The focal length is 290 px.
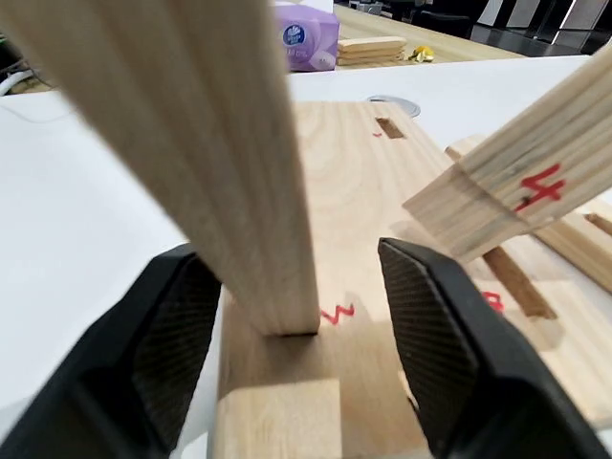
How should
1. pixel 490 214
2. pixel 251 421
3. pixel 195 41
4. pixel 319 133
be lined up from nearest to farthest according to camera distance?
pixel 195 41 → pixel 251 421 → pixel 490 214 → pixel 319 133

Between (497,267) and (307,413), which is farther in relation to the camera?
(497,267)

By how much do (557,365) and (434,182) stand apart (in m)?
0.083

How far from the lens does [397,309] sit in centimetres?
8.4

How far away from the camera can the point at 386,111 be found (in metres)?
0.257

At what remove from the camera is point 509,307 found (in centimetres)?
11.5

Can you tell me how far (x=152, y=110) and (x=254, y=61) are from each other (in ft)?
0.049

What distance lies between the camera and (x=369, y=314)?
11.4 cm

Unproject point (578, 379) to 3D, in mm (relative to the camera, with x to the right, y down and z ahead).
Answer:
(95, 49, 100)

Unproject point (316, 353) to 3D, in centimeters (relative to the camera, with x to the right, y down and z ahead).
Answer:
(0.4, 3.9, 9.9)

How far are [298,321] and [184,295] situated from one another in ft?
0.132

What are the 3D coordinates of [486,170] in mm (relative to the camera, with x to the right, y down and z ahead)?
(73, -28, 117)

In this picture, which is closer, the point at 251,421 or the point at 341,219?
the point at 251,421

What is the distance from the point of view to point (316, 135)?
0.213 metres

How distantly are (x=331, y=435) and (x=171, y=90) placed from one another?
95mm

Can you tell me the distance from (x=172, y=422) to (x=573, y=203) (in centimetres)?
15.3

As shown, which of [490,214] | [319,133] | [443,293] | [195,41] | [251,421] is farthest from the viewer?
[319,133]

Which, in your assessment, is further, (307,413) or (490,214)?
(490,214)

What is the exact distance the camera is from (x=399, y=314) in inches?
3.26

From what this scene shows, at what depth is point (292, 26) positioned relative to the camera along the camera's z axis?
0.376 metres

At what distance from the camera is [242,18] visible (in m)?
0.033

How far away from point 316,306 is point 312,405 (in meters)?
0.030

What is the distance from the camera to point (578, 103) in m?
0.093
